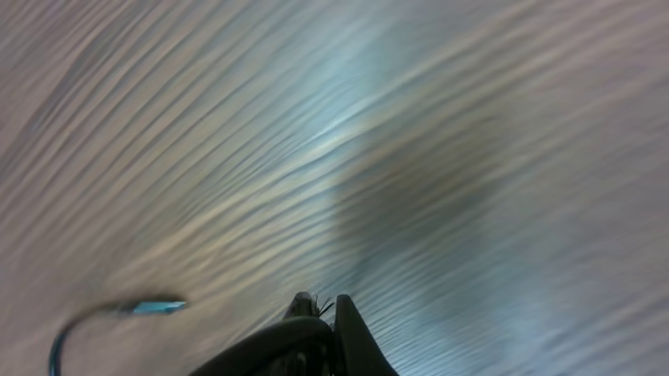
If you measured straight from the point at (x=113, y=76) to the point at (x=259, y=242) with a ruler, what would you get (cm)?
13.1
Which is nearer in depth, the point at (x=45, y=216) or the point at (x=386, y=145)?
point at (x=386, y=145)
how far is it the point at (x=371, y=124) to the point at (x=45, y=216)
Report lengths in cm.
21.9
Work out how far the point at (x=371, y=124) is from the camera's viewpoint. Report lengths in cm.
18.3
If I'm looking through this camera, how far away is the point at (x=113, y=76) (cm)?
19.8
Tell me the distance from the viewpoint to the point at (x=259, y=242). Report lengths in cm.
20.3
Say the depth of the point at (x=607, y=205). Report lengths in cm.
17.4
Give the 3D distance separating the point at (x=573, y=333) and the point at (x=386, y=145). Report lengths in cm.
14.8
